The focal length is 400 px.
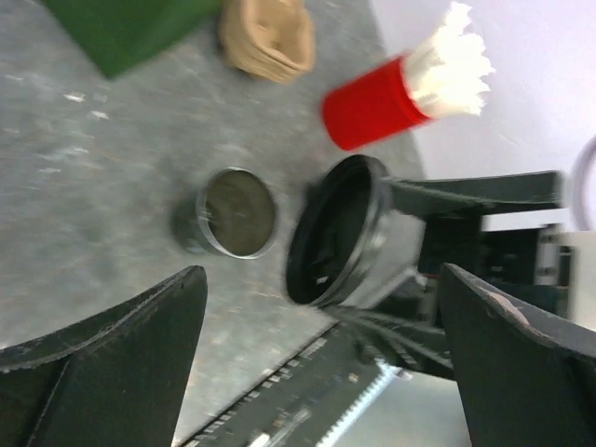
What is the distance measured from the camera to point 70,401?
0.073 meters

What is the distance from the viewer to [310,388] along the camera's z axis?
1.715 feet

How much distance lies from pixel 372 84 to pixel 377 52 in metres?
0.262

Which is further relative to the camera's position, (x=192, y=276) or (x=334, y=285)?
(x=334, y=285)

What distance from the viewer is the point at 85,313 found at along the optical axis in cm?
37.0

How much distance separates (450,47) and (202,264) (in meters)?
0.389

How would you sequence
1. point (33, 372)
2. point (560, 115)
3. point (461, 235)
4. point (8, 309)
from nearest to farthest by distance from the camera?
point (33, 372)
point (461, 235)
point (8, 309)
point (560, 115)

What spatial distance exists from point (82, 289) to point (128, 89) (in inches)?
8.15

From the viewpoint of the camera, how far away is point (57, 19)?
393mm

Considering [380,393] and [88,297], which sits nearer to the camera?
[88,297]

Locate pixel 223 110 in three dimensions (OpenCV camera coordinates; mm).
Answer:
(-92, -140, 506)

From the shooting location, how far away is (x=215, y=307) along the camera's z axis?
1.492ft

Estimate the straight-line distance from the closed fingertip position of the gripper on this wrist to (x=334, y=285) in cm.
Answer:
6.0

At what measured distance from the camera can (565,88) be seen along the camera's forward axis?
0.642 metres

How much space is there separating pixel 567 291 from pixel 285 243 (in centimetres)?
36.8

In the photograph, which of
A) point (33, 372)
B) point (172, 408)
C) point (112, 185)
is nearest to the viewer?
point (33, 372)

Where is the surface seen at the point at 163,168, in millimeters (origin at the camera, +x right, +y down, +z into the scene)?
(-143, -60, 442)

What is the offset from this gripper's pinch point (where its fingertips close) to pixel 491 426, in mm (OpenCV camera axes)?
(41, 33, -50)

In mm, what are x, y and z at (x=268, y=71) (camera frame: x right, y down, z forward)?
(-35, -185, 491)

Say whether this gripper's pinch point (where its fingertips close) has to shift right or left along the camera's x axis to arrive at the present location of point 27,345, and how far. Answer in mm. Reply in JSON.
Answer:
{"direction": "left", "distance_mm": 64}

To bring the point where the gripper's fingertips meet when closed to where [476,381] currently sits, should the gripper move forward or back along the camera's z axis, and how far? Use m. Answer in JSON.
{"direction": "back", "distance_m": 0.042}

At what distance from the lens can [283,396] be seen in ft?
1.620

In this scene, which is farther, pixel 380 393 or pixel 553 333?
pixel 380 393

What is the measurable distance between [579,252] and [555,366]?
183 millimetres

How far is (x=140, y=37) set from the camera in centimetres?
35.2

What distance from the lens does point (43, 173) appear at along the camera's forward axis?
1.204 ft

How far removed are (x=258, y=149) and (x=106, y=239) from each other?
0.730ft
